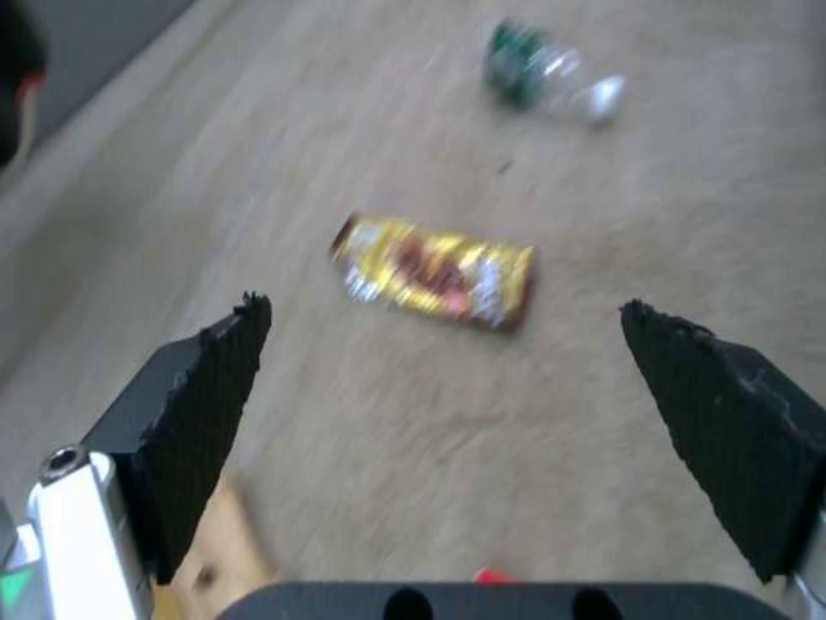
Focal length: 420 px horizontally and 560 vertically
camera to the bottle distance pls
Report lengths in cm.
47.3

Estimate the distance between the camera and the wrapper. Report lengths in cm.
40.8

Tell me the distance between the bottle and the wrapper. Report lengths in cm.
23.0

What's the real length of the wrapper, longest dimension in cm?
21.5

